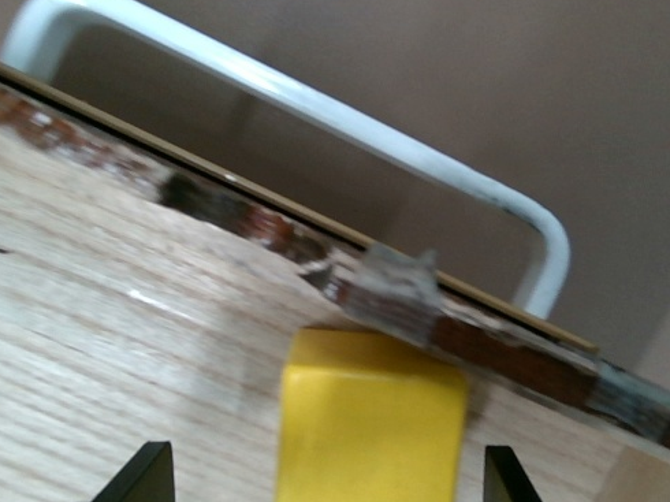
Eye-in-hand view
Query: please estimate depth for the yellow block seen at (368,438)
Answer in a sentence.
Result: In this image, the depth of the yellow block seen at (368,438) is roughly 15.3 cm.
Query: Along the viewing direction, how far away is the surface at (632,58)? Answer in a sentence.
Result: The scene depth at the surface at (632,58) is 27.0 cm.
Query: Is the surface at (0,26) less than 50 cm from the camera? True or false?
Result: true
